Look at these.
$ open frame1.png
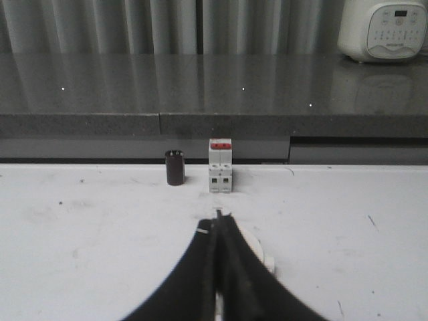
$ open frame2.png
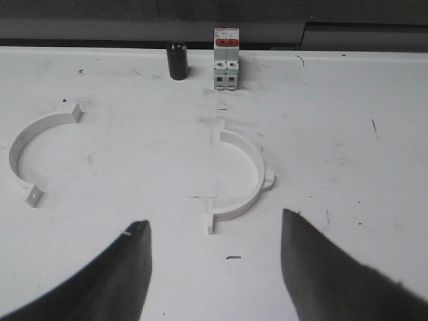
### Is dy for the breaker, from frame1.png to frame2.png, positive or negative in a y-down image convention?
Negative.

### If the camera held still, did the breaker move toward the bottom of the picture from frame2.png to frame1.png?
Yes.

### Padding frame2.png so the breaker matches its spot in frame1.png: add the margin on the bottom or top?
Top.

